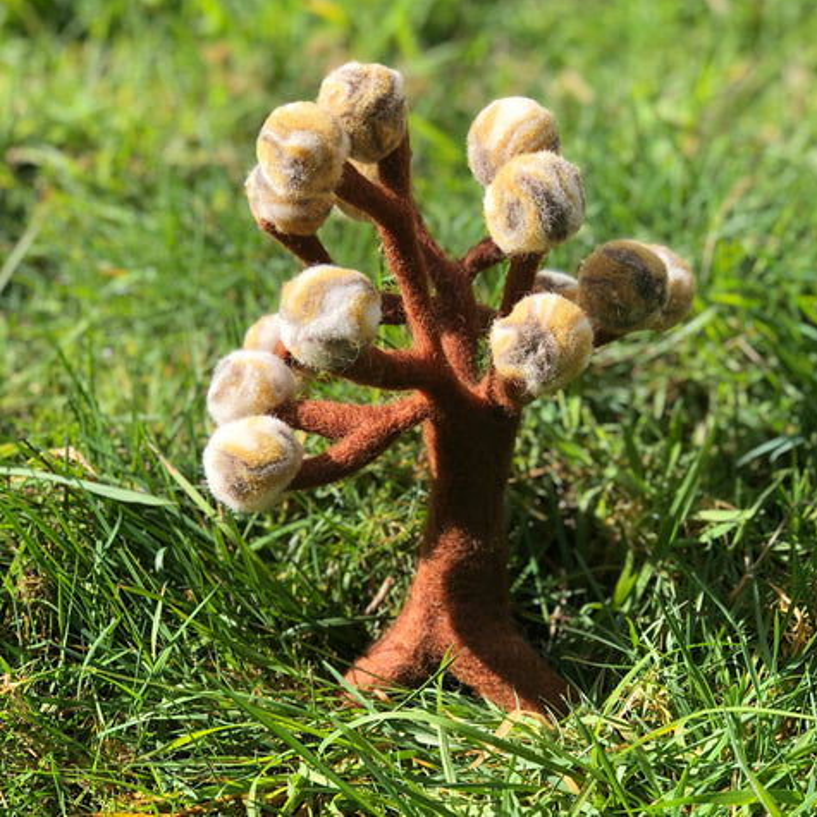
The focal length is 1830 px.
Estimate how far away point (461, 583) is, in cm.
62.9
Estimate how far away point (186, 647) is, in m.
0.632
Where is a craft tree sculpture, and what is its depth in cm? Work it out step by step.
Pixel: (432, 363)
Opposite edges: (391, 69), (437, 668)
Apparent span = √((437 − 391)² + (668 − 69)²) = 601 px
Actual span ≈ 19.2 cm
Distance from the camera = focal length × actual span ÷ apparent span = 1830 × 19.2 ÷ 601 = 58.5 cm
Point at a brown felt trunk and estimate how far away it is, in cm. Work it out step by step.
Pixel: (465, 571)
Opposite edges: (465, 393), (465, 681)
Apparent span = 681 − 393 = 288 px
Actual span ≈ 9.9 cm
Distance from the camera = focal length × actual span ÷ apparent span = 1830 × 9.9 ÷ 288 = 62.9 cm
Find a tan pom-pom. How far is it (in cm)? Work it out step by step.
Pixel: (540, 343)
Opposite edges: (497, 374), (583, 313)
Apparent span = √((583 − 497)² + (374 − 313)²) = 105 px
Actual span ≈ 3.2 cm
Distance from the camera = focal length × actual span ÷ apparent span = 1830 × 3.2 ÷ 105 = 55.8 cm
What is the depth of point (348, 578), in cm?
68.6
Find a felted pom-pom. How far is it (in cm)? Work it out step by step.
Pixel: (329, 317)
Opposite edges: (303, 363), (355, 270)
Apparent span = √((355 − 303)² + (363 − 270)²) = 107 px
Actual span ≈ 3.1 cm
Distance from the camera = focal length × actual span ÷ apparent span = 1830 × 3.1 ÷ 107 = 53.0 cm
